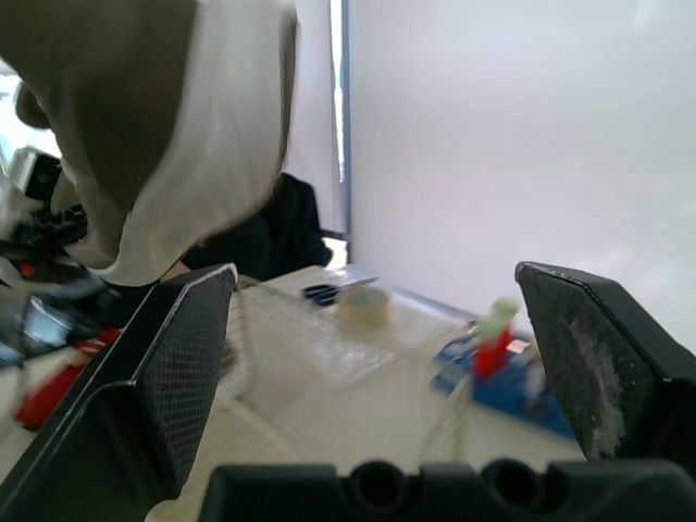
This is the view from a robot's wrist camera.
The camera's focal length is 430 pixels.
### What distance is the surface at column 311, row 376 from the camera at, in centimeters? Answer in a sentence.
The surface at column 311, row 376 has a depth from the camera of 61.3 cm.

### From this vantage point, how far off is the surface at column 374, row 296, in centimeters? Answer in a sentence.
The surface at column 374, row 296 lies at roughly 76.1 cm from the camera.

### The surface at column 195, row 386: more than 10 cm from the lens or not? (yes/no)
No

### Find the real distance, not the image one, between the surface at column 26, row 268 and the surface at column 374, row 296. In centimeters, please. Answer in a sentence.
The direct distance between the surface at column 26, row 268 and the surface at column 374, row 296 works out to 54.0 cm.

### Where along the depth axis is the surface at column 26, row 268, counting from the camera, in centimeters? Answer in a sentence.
Looking through the camera, the surface at column 26, row 268 is about 30.1 cm away.

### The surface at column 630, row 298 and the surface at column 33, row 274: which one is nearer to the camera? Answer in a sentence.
Of the surface at column 630, row 298 and the surface at column 33, row 274, the camera is closer to the surface at column 630, row 298.

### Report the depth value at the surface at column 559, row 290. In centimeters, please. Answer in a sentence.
Measured from the camera, the surface at column 559, row 290 is 8.4 cm away.

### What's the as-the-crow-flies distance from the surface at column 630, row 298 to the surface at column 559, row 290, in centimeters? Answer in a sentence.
The segment joining the surface at column 630, row 298 and the surface at column 559, row 290 has a length of 1.4 cm.

